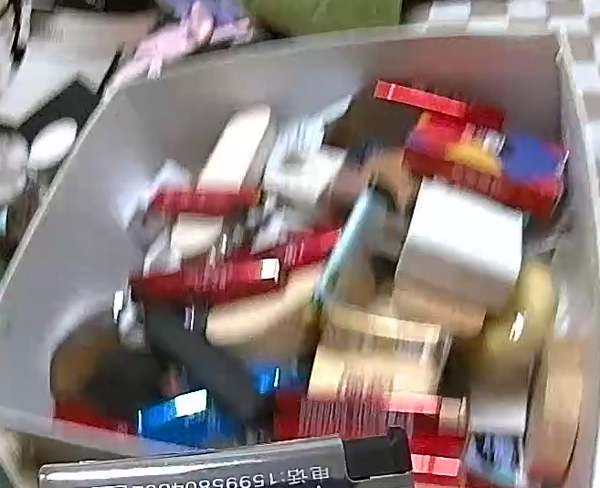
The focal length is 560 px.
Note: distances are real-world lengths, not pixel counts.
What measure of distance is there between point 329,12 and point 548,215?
254 millimetres

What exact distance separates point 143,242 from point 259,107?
12.3 cm

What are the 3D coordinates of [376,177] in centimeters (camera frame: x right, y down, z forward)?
(3.8, -3.3, 27.5)

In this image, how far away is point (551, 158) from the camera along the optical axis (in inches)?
11.04

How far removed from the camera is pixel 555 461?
0.611ft

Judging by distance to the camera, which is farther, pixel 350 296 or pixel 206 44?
pixel 206 44

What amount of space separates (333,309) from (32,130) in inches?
17.29

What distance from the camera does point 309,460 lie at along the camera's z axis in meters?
0.103

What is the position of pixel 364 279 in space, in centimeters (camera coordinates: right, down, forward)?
(2.7, 1.4, 23.8)

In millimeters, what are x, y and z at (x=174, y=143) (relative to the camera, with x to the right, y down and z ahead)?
(-89, -76, 404)

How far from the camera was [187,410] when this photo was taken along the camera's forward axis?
0.223 m

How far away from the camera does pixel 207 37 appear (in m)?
0.558

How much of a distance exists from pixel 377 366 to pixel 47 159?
0.351 m

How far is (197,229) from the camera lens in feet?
0.985

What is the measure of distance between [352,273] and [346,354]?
3.5cm

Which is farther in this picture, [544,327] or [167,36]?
[167,36]

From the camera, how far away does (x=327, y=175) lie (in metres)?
0.287

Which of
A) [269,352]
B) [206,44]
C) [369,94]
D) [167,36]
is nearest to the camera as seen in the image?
[269,352]

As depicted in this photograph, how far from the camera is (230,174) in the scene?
0.332 metres

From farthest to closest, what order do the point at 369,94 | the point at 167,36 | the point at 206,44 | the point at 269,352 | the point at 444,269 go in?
the point at 167,36 > the point at 206,44 > the point at 369,94 > the point at 269,352 > the point at 444,269

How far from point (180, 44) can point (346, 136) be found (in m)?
0.333

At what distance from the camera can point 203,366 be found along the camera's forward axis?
0.231 meters

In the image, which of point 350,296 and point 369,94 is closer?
point 350,296
